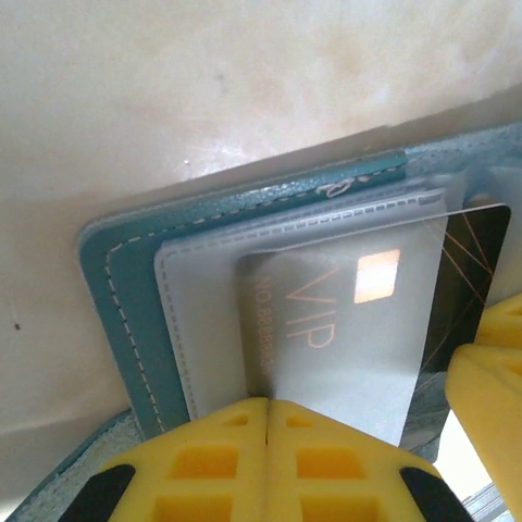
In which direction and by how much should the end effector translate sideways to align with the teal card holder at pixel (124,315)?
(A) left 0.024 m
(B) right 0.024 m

A

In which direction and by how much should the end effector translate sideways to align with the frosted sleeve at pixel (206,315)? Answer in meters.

left 0.011 m

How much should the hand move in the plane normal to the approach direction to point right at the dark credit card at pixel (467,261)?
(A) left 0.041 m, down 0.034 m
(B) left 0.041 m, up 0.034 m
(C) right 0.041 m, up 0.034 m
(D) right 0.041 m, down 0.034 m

C

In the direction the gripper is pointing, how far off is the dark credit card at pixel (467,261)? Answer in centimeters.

1.0 cm

